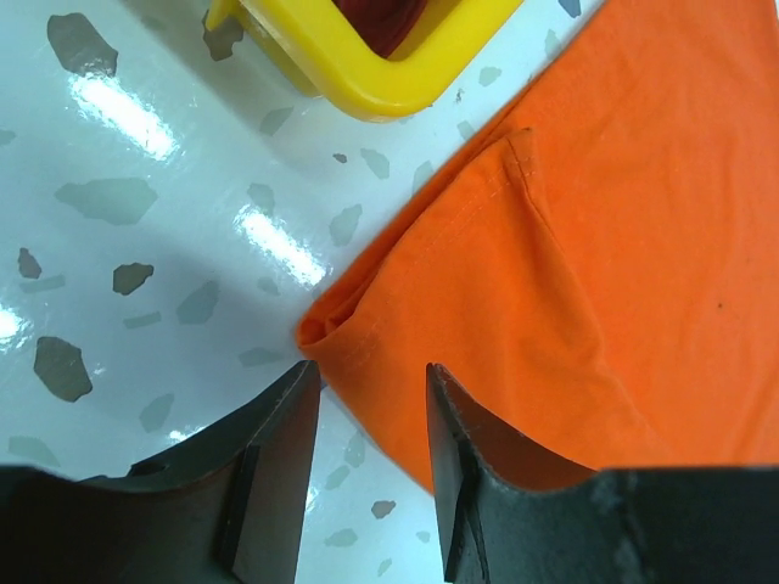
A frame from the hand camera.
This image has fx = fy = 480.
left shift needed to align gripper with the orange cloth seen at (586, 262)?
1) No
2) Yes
1
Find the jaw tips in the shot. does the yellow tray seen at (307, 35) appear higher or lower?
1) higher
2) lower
1
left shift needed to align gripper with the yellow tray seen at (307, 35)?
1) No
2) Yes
2
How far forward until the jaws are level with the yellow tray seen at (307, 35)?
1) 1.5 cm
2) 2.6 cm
2
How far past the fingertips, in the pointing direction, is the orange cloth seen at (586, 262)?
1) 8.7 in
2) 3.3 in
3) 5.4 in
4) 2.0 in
2
